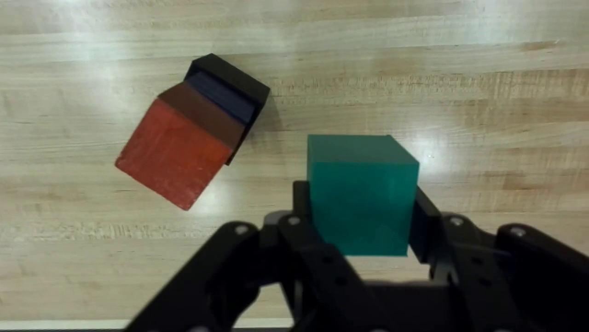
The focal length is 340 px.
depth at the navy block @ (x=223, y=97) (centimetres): 24
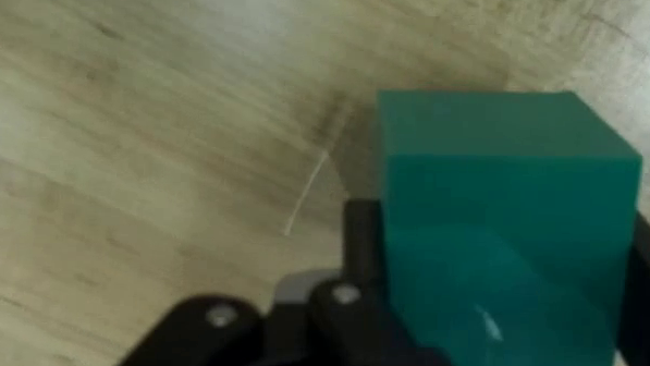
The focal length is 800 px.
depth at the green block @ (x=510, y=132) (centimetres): 16
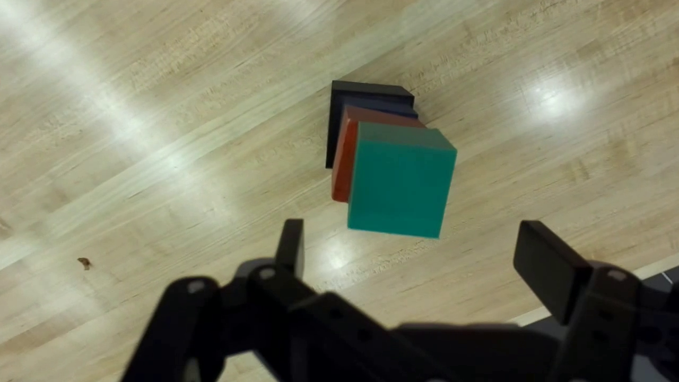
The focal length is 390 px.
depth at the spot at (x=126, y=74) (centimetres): 37
